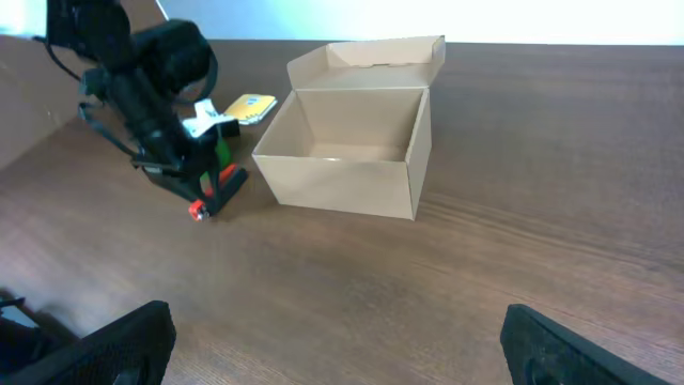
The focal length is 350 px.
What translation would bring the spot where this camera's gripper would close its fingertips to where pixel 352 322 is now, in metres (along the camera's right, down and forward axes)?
(0.014, 0.103, 0.269)

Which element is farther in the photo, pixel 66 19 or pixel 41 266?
pixel 41 266

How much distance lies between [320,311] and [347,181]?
150 millimetres

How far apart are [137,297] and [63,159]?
19.14 inches

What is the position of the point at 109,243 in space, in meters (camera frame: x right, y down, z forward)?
(-0.355, 0.081, 0.532)

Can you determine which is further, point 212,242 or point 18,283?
point 18,283

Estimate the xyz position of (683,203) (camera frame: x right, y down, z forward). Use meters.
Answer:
(0.363, 0.013, 0.363)

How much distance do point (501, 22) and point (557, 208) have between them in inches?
15.77

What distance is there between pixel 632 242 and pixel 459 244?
0.168 metres

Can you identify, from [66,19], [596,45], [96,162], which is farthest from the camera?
[96,162]

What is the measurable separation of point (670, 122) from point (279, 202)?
1.705 ft

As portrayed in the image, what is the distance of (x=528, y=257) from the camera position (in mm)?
365

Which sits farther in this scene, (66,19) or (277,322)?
(277,322)

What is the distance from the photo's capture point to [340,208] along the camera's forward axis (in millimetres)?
462

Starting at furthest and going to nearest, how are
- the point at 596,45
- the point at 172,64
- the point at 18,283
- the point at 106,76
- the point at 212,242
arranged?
the point at 596,45 → the point at 18,283 → the point at 212,242 → the point at 172,64 → the point at 106,76

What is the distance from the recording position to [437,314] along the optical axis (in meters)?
0.348

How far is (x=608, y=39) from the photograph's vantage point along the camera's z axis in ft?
1.857

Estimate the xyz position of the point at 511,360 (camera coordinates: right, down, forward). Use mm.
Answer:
(45, 45, 90)

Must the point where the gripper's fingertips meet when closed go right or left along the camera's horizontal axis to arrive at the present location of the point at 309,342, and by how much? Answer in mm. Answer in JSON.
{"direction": "left", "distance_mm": 31}

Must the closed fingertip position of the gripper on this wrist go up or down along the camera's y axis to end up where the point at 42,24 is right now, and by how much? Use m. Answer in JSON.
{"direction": "up", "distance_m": 0.176}

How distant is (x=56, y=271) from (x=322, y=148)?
1.461 ft

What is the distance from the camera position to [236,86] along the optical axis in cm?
77.5

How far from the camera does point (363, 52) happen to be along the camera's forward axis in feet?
1.882

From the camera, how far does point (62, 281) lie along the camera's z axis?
1.647 feet

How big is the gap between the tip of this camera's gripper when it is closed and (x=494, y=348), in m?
0.286

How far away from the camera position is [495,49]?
63.4 centimetres

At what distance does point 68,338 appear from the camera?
43.4 centimetres
